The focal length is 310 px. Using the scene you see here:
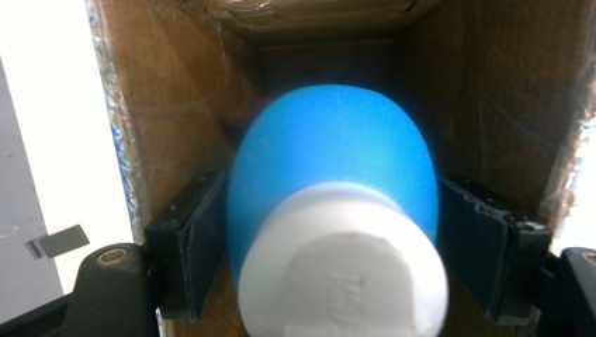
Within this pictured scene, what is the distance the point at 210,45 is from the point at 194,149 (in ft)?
0.168

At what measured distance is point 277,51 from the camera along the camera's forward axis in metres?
0.217

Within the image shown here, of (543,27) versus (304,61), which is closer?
(543,27)

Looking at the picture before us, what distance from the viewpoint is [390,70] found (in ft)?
0.696

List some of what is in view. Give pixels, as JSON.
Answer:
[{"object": "white cap", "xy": [338, 211]}]

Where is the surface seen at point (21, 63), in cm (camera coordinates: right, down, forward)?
(-22.4, -8.5, 24.5)

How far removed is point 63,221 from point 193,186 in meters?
0.273

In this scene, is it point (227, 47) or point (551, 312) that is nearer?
point (551, 312)

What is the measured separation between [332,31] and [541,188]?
0.142 metres

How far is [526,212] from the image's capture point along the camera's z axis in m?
0.066

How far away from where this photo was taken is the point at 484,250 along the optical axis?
0.071 meters

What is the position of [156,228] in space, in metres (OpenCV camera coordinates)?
(-0.029, 0.012, 0.063)

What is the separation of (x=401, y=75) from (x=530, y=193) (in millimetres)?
138

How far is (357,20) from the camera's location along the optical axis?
154 mm

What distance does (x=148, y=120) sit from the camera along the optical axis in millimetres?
76

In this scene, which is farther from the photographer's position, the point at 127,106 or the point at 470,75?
the point at 470,75

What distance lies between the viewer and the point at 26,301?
0.304 meters

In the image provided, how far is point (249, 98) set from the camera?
0.177m
